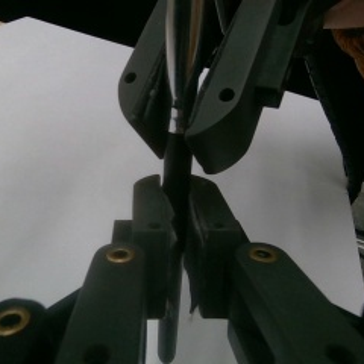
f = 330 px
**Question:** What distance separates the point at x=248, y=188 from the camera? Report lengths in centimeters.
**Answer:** 29.8cm, roughly.

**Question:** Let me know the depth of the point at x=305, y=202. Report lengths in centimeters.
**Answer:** The point at x=305, y=202 sits about 30.2cm away.

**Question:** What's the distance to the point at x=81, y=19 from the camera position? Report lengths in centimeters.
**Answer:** The depth is 102.2cm.

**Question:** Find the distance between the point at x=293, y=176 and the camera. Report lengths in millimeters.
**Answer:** Somewhere near 329mm.

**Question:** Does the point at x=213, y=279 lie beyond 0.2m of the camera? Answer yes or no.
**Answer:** No.

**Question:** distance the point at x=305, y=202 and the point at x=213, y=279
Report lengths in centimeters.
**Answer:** It comes to 24.4cm.

